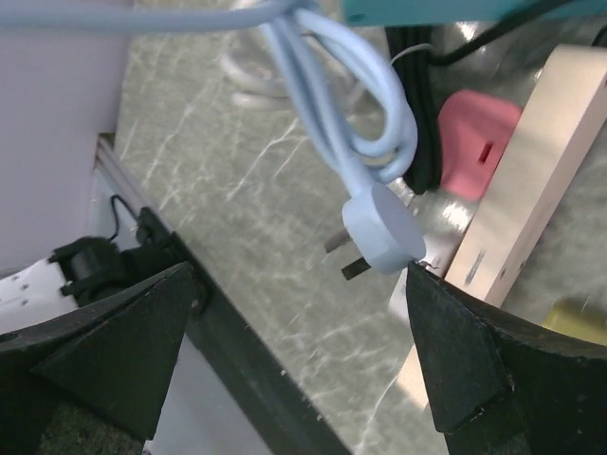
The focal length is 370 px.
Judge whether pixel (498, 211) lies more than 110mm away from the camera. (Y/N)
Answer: Y
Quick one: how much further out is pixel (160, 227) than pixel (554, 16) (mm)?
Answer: 354
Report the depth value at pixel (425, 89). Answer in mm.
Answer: 253
